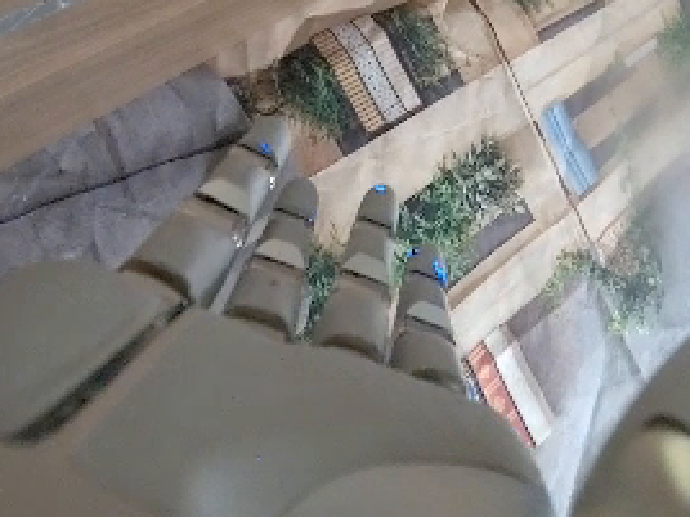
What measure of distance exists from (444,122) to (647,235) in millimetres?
368

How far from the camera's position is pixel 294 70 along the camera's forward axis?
23.66 inches

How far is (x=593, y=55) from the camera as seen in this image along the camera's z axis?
0.80m

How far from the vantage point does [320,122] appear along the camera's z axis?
1.972 ft

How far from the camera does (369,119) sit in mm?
627

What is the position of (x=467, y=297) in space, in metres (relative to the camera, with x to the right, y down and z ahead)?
(0.145, 0.040, 0.665)

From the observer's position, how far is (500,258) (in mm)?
689

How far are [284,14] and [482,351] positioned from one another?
1.338 ft

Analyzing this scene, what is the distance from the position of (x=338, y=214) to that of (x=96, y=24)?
1.005 feet

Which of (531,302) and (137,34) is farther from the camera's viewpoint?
(531,302)

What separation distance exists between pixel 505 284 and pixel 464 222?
87mm

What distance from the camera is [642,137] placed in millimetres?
829

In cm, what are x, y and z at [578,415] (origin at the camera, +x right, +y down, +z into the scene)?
(29.5, 18.0, 71.4)

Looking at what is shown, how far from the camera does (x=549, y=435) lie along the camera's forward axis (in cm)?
69.3

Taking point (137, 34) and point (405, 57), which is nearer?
point (137, 34)

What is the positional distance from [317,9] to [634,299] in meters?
0.55

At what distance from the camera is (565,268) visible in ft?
2.36

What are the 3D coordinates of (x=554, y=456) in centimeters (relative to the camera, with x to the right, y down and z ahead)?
(25.7, 21.9, 69.4)

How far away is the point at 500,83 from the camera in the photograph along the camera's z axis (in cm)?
70.7

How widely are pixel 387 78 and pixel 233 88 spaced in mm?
176
